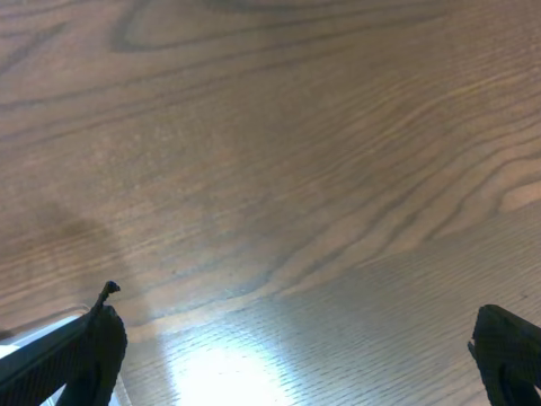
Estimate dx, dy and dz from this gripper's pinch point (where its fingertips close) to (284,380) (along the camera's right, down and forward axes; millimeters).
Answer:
(7, 127, 236)

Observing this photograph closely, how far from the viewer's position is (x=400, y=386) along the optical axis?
0.331 meters

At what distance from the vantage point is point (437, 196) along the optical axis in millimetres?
329

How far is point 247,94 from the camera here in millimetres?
329

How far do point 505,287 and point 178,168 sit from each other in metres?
0.323

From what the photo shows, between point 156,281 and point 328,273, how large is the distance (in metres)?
0.154

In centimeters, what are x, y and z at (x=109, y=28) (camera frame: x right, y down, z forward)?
(-14.0, -15.3, 32.8)

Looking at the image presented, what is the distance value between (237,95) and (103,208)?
154mm

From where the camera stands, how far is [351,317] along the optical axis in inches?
13.01

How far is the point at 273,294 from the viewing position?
0.331m

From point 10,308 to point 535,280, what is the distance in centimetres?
47.8

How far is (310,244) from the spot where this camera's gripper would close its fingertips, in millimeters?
237

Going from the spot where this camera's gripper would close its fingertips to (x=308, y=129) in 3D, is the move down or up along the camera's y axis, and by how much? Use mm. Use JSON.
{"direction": "up", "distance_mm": 101}

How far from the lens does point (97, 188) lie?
1.083ft

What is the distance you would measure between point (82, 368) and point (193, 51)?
0.300 m

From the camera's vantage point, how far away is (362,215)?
12.99 inches

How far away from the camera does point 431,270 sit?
33.0cm

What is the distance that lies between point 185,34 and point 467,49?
259mm

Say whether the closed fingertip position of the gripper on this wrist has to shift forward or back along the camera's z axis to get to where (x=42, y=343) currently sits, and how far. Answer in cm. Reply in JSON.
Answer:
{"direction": "back", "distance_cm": 2.0}

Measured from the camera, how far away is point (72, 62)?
0.328 metres

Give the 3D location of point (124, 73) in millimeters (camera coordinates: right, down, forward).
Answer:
(-128, -113, 329)

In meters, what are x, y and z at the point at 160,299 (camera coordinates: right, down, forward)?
(-0.097, 0.085, 0.331)
